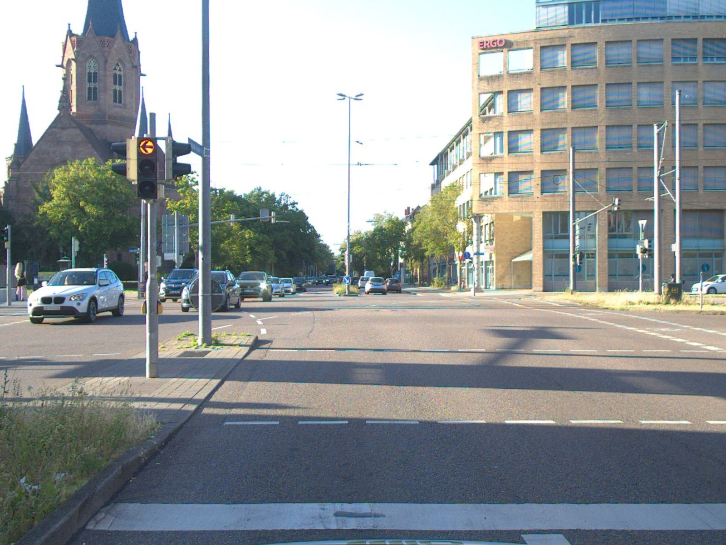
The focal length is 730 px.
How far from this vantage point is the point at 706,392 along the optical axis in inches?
360

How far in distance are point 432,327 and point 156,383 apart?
9687 millimetres

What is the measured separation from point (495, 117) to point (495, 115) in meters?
0.19

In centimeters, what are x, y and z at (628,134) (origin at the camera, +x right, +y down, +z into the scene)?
(2320, -1147, 6376)

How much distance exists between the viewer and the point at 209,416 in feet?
25.2

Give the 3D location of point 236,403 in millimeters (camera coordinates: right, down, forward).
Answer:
(-1471, 1441, 8510)

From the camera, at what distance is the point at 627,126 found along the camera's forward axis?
209ft

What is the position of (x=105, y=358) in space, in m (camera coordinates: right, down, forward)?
(-4.51, 1.43, 12.85)

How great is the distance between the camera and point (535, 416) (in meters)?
7.67

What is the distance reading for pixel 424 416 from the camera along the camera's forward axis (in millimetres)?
7608

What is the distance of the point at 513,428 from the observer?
6979 mm

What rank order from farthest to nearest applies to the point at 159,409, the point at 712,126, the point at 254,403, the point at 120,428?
the point at 712,126
the point at 254,403
the point at 159,409
the point at 120,428

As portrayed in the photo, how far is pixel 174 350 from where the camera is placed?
1358cm

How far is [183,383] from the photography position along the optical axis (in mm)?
9687

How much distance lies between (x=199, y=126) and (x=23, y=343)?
637 centimetres

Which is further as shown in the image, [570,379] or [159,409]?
[570,379]

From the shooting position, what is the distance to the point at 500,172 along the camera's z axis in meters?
66.6

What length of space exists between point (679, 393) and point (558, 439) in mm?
3092

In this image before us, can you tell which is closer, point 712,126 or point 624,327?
point 624,327

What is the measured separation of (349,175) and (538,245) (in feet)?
64.6

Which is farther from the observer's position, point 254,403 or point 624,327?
point 624,327

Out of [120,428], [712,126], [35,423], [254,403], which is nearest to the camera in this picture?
[35,423]

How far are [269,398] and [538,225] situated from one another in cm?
5928
